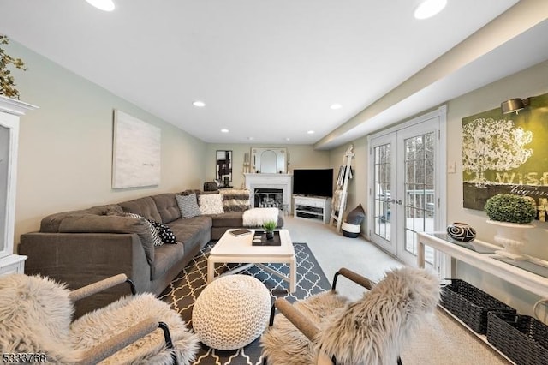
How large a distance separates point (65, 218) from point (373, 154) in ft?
14.3

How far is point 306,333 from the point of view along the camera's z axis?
2.93 ft

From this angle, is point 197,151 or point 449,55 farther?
point 197,151

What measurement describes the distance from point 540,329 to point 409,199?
1798mm

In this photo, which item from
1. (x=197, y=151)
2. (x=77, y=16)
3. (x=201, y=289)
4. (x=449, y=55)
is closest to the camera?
(x=77, y=16)

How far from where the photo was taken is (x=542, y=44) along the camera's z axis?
4.30 feet

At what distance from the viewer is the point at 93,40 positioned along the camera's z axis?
162 cm

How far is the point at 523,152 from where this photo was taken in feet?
5.24

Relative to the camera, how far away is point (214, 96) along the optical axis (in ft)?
8.80

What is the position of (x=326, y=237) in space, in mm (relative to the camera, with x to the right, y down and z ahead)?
(1070, 1122, 4141)

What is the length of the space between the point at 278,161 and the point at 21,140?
517 centimetres

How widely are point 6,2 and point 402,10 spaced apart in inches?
97.9

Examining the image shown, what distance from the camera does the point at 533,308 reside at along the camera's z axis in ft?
4.56

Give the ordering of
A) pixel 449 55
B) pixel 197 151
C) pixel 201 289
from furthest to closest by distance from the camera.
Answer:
pixel 197 151 > pixel 201 289 > pixel 449 55

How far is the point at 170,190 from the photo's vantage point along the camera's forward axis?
4246 millimetres

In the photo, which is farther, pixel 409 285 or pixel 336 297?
pixel 336 297

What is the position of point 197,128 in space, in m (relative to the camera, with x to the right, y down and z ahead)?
(-1.67, -1.19, 4.45)

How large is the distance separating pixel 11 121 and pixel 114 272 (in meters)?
1.21

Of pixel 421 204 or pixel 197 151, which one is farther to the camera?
pixel 197 151

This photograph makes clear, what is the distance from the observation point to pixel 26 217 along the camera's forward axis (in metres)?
1.76

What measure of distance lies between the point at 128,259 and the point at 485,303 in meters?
2.94

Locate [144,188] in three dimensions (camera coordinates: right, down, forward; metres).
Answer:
(-2.14, 0.09, 3.37)

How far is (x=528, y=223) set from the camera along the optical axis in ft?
4.77
